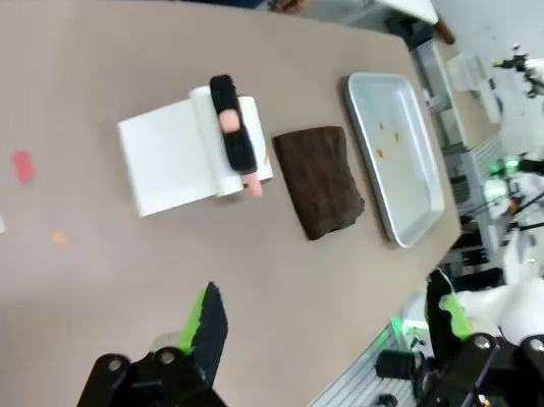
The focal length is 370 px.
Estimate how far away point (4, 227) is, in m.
0.258
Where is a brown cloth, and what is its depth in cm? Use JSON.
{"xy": [328, 202], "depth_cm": 57.0}
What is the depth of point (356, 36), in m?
0.808
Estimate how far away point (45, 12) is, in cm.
31.7
